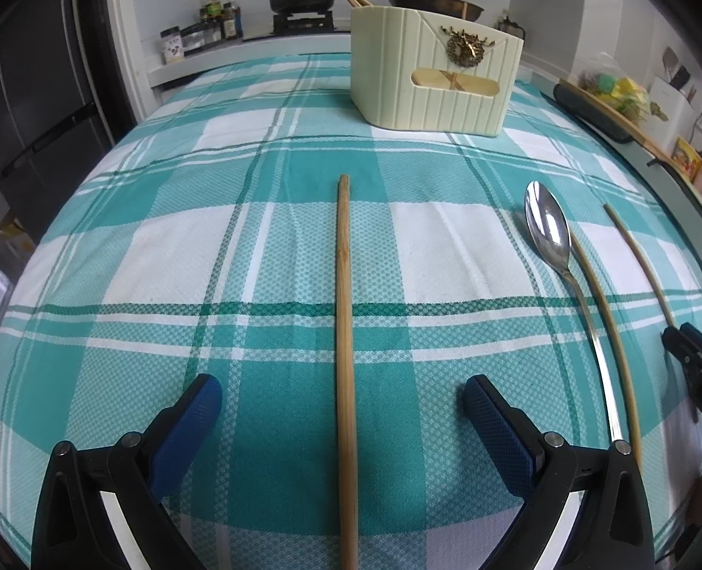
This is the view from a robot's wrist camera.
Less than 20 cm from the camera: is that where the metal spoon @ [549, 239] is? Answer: yes
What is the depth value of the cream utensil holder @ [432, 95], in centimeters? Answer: 21.5 cm
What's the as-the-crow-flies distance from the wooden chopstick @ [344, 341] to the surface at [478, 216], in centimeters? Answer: 12.1 cm
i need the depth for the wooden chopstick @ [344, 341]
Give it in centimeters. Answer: 11.8 cm
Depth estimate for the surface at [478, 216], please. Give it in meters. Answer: 0.170 m
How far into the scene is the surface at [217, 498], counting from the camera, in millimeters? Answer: 76 mm
